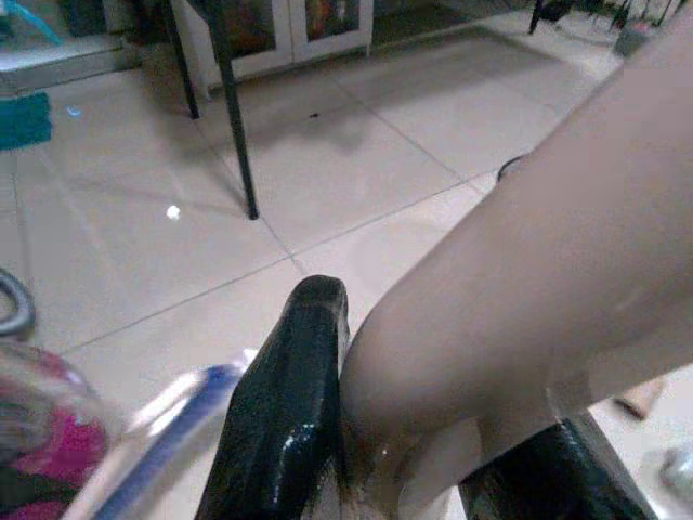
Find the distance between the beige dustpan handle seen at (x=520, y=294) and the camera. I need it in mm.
Approximately 63 millimetres
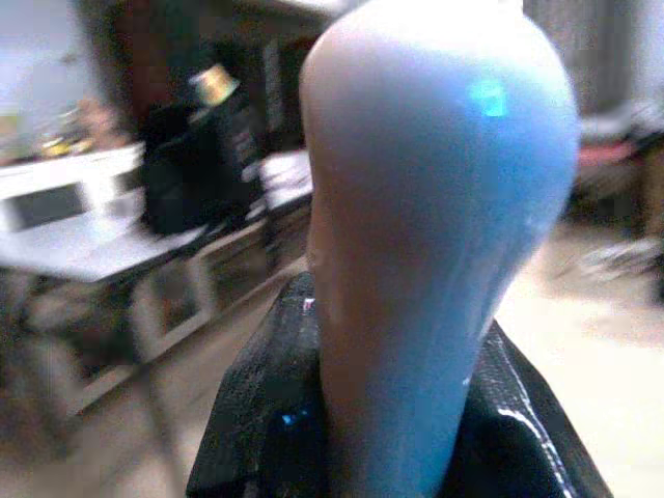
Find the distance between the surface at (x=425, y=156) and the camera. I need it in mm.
Approximately 57 millimetres
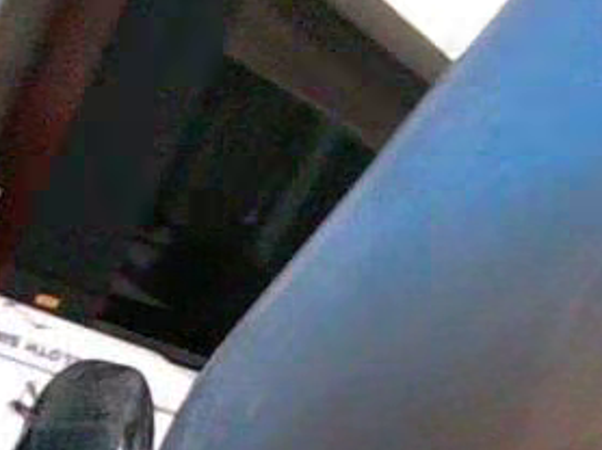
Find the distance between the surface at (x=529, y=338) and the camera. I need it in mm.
Approximately 68 millimetres
